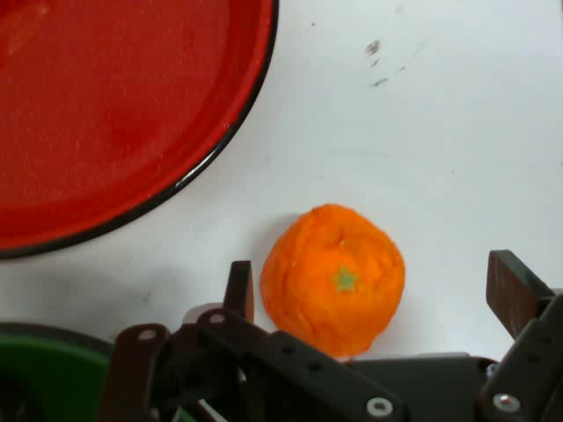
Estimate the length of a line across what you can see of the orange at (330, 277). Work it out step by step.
Physical span ≈ 5.5 cm
Endpoints: (273, 247), (396, 311)
Span in pixels = √((396 − 273)² + (311 − 247)²) = 139 px
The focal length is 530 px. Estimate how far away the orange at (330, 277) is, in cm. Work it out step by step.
Distance from the camera = focal length × physical span ÷ span in pixels = 530 × 5.5 ÷ 139 = 21.0 cm
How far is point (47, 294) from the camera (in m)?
0.23
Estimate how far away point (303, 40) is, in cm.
27.6
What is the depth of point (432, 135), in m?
0.27
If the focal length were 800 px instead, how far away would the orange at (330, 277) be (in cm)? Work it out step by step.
Distance from the camera = focal length × physical span ÷ span in pixels = 800 × 5.5 ÷ 139 = 31.7 cm
